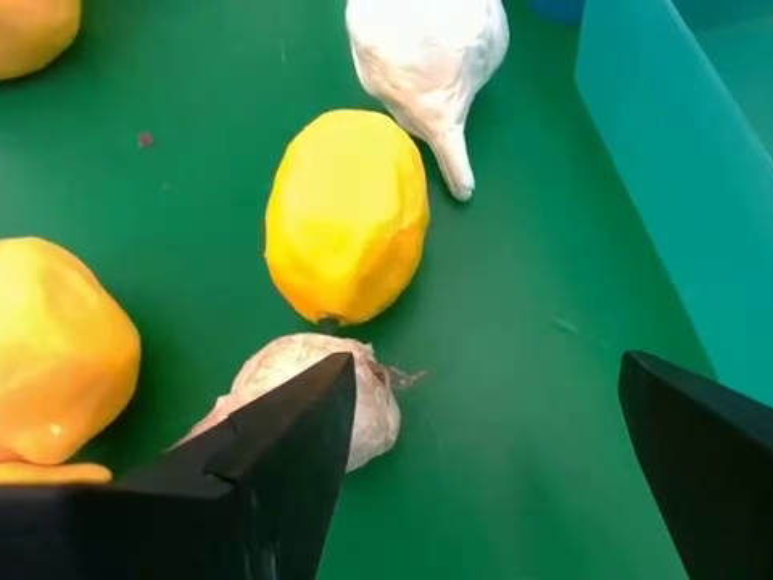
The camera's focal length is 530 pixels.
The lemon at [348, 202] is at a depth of 15.0 cm.
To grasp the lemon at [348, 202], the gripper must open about 4.7 cm.
